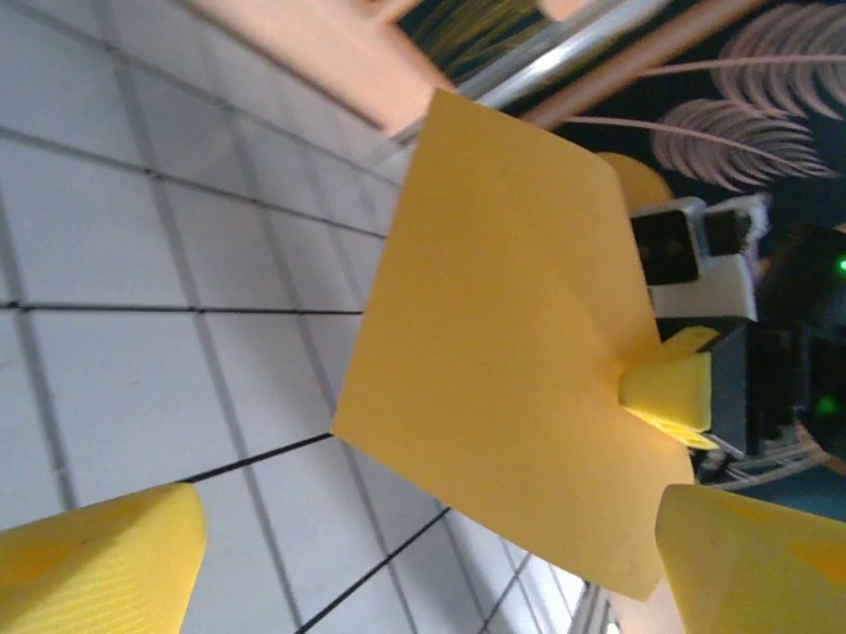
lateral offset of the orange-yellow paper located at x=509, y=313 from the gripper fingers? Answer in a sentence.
The arm's lateral step to align the jaws with the orange-yellow paper located at x=509, y=313 is 3.5 cm to the right.

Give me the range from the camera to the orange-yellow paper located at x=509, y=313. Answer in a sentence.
The distance between the camera and the orange-yellow paper located at x=509, y=313 comes out to 22.0 cm.

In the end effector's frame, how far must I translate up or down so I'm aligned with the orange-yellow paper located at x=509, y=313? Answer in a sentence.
The TCP, moving up or down in the tool frame to center on the orange-yellow paper located at x=509, y=313, needs to go 2.3 cm down.

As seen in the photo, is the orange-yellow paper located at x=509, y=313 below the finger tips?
No.

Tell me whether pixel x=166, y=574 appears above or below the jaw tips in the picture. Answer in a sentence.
Pixel x=166, y=574 appears below the jaw tips in the picture.

